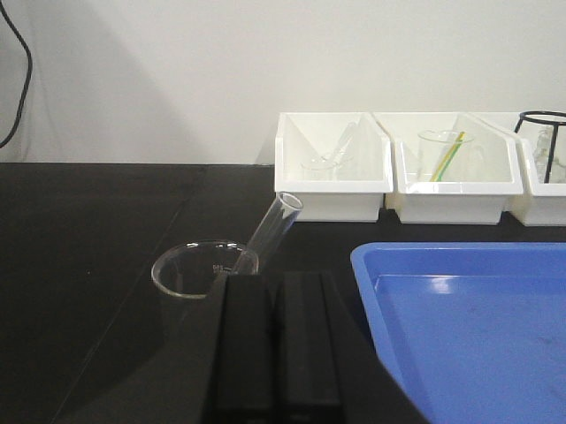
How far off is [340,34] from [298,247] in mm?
419

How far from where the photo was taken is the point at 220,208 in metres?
0.659

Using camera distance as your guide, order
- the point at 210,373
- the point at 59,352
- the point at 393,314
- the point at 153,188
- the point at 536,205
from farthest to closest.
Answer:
1. the point at 153,188
2. the point at 536,205
3. the point at 393,314
4. the point at 59,352
5. the point at 210,373

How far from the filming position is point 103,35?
78.5 cm

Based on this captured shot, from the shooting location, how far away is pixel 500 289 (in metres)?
0.447

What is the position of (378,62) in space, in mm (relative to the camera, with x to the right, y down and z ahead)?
(184, -233, 773)

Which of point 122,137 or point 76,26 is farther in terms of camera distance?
point 122,137

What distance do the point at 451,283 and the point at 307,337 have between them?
417 millimetres

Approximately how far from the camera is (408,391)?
32.6 cm

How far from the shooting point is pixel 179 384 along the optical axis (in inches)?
2.75

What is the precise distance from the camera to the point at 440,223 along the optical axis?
0.594 metres

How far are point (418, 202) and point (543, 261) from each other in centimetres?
15.8

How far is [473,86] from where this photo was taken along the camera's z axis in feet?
2.556

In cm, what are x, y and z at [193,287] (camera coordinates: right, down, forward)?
(-6.4, 7.5, 35.0)

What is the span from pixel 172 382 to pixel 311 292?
0.039 m

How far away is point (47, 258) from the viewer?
527 millimetres

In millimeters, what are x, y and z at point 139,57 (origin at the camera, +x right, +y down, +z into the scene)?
(-244, -247, 796)

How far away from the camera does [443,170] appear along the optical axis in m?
0.642

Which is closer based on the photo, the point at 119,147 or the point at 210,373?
the point at 210,373

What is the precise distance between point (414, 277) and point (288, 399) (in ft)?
1.404

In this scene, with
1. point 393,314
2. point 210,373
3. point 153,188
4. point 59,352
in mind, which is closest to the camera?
point 210,373

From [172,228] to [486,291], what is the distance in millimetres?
388

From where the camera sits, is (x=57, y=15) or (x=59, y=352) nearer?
(x=59, y=352)
